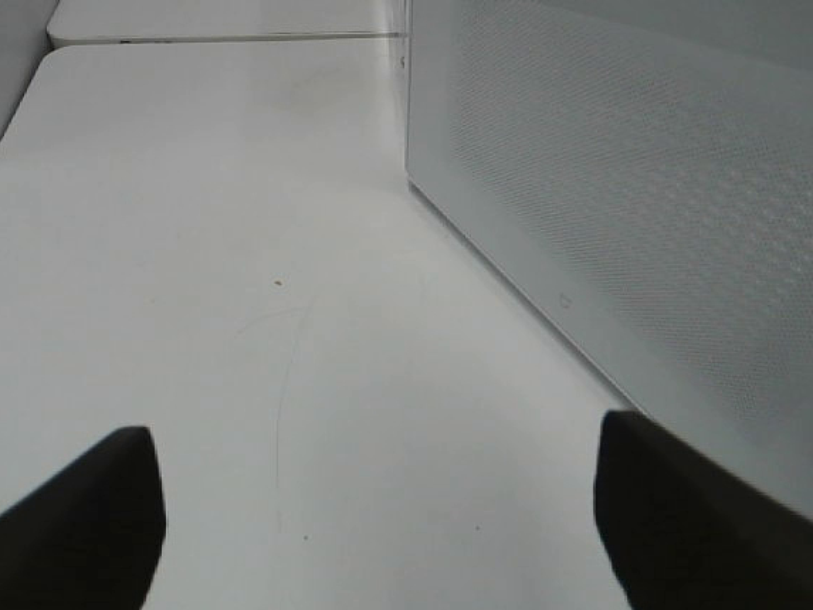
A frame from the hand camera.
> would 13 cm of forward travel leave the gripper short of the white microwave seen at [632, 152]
Yes.
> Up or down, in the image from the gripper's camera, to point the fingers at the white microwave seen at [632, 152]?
Up.
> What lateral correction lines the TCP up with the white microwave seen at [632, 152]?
My estimate is 12.5 cm to the right.
